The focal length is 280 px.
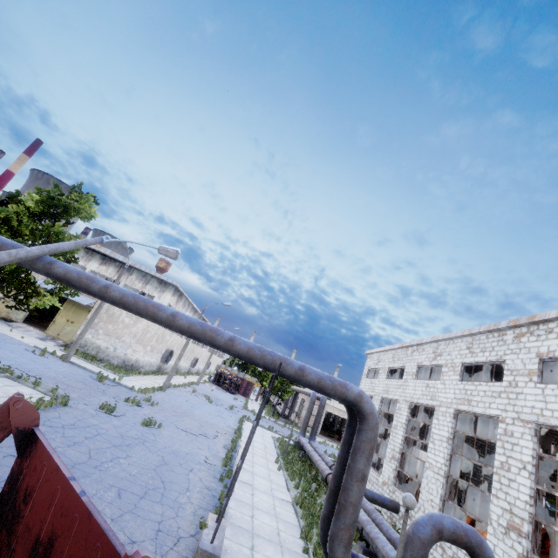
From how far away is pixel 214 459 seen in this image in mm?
14359

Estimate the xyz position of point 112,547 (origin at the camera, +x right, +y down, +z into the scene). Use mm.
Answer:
(-1424, 2293, 2379)

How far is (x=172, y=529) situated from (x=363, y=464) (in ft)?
18.3

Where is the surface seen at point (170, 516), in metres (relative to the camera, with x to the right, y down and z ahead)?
(-3.21, 7.02, 8.24)

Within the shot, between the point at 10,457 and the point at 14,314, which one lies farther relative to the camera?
the point at 14,314

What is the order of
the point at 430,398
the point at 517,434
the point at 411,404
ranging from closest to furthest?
1. the point at 517,434
2. the point at 430,398
3. the point at 411,404

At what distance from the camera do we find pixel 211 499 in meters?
10.3

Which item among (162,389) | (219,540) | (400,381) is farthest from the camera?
(162,389)

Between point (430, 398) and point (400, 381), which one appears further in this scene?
point (400, 381)

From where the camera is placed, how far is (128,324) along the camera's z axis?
29.0 m

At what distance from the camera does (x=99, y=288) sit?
8305mm

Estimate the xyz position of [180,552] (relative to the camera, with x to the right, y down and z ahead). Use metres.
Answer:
(-2.46, 6.87, 7.01)

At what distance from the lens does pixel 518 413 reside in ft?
37.2

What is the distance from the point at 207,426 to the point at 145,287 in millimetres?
16868

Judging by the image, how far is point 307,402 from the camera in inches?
1774

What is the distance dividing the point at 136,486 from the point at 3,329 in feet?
80.4

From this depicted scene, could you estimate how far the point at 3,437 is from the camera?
3537 millimetres

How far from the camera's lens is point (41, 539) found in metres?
2.89

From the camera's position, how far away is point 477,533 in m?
7.23

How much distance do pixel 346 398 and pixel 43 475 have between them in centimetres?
672

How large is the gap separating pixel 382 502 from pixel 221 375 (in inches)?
1768

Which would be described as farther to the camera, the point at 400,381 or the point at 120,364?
the point at 120,364

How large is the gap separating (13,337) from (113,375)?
317 inches
